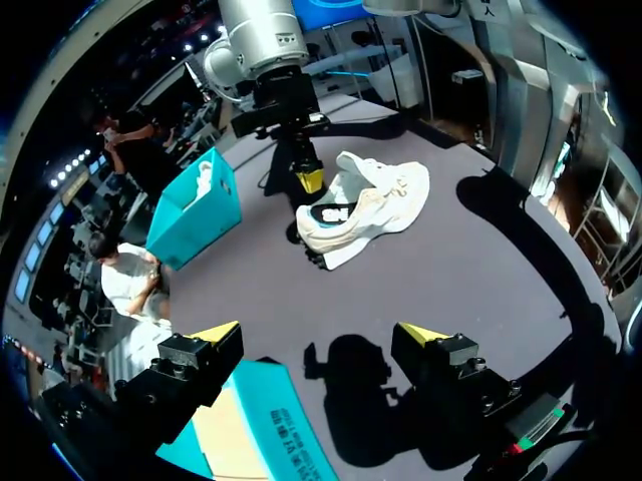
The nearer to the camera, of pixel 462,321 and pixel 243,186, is pixel 462,321.
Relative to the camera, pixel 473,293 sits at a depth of 27.0 cm.
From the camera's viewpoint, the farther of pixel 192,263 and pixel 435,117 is pixel 435,117.
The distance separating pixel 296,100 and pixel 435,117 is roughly 222.6 cm.
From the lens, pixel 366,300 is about 33.8 cm away.
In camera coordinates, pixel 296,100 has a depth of 22.0 cm.
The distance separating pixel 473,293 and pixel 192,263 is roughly 71.4 cm.
